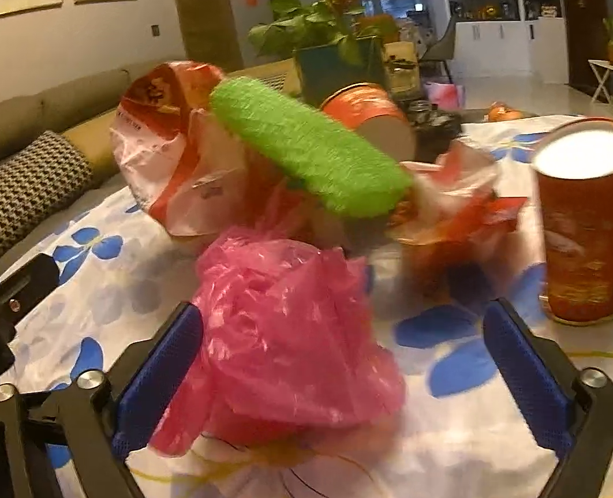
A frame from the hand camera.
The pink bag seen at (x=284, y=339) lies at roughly 11.7 centimeters from the camera.
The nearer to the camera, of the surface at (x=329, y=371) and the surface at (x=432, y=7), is the surface at (x=329, y=371).
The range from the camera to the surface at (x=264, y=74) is 213.8 centimeters.
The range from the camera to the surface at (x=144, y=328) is 22.5 centimeters.
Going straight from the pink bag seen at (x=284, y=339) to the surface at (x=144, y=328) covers 15.2 centimeters.
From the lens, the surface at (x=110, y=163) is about 133.6 centimeters away.
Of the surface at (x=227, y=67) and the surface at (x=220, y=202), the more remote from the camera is the surface at (x=227, y=67).
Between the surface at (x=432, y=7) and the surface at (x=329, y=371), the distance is 497.6 centimeters.
